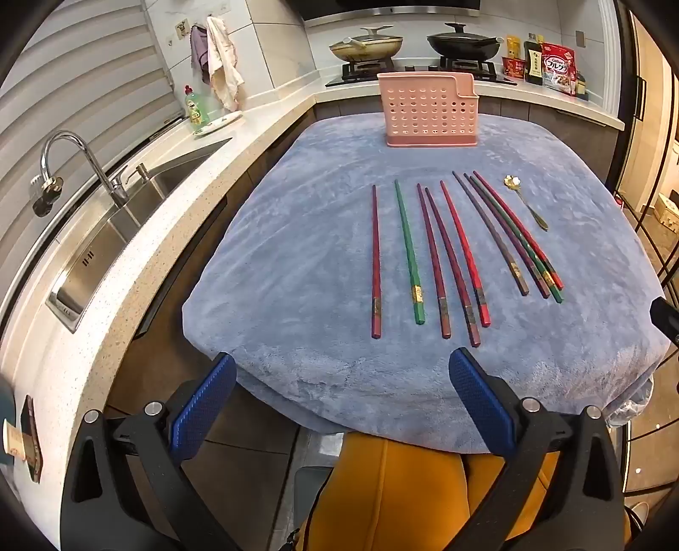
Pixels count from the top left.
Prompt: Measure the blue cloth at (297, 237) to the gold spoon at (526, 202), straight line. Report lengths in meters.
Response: 0.331 m.

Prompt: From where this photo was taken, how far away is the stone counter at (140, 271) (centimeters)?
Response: 26.8 cm.

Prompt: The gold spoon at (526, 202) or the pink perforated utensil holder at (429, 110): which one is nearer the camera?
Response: The gold spoon.

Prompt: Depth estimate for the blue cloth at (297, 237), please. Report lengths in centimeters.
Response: 32.9 cm.

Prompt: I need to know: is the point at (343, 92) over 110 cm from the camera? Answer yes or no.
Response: No.

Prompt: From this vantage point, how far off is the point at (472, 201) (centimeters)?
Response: 31.4 cm.

